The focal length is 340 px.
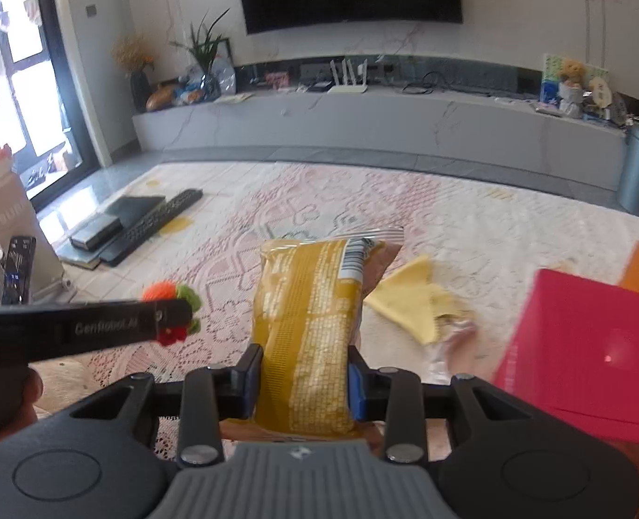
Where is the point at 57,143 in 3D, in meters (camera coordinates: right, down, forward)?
(-2.324, -1.070, 2.369)

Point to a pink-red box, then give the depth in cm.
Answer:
[590, 357], 13.8 cm

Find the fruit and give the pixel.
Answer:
(161, 291)

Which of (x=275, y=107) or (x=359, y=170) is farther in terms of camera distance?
(x=275, y=107)

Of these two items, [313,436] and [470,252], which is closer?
[313,436]

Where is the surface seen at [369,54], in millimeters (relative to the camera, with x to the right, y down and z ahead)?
(273, -1093, 1630)

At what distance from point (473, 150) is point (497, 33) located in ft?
2.11

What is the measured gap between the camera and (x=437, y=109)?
1.46 meters

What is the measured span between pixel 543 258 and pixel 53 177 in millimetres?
3086

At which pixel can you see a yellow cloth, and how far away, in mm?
(417, 303), 310 mm

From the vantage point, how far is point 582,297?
0.558ft

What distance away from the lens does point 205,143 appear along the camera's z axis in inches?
82.30

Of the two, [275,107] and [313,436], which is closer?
[313,436]

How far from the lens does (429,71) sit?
158.0cm

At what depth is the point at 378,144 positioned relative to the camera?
66.18 inches

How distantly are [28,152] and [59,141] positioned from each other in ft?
1.04

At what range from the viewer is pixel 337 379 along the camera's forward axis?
111 millimetres

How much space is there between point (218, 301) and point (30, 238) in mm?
266

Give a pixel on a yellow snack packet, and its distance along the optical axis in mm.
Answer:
(309,324), 125 mm

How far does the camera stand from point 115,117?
7.274 ft

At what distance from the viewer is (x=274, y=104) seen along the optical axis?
5.763 ft
